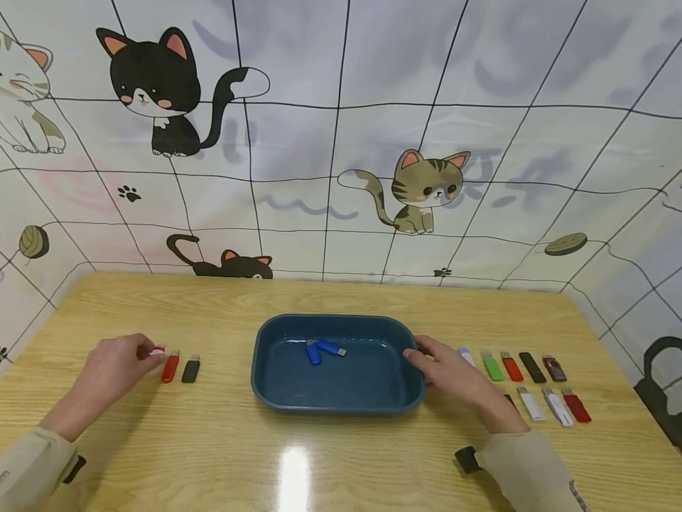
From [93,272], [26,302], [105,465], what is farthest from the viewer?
[93,272]

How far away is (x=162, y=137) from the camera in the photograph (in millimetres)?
437

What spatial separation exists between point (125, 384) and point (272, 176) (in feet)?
1.204

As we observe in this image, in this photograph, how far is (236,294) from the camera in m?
0.651

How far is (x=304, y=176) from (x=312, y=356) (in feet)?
1.043

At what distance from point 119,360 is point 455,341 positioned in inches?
20.55

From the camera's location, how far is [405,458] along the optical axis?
46.2 centimetres

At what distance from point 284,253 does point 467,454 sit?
430 millimetres

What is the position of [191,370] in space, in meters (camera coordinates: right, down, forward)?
(-0.236, 0.201, 0.511)

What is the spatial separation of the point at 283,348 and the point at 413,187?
35.1cm

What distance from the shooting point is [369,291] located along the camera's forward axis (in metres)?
0.687

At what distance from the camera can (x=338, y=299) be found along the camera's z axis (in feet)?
2.179

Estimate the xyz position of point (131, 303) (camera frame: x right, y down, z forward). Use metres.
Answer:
(-0.397, 0.100, 0.602)

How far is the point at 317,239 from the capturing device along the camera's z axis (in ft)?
1.994

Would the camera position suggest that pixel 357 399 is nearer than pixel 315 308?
Yes

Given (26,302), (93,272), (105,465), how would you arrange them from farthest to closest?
1. (93,272)
2. (26,302)
3. (105,465)

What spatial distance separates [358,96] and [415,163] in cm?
14.0

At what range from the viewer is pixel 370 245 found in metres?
0.625

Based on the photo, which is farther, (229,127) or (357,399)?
(357,399)

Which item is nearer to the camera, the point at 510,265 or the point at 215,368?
the point at 215,368

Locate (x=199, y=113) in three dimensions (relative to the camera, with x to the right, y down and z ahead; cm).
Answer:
(-18.2, -20.3, 41.9)

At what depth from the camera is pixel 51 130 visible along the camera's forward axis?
41.6 centimetres

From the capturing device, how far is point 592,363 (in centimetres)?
59.9
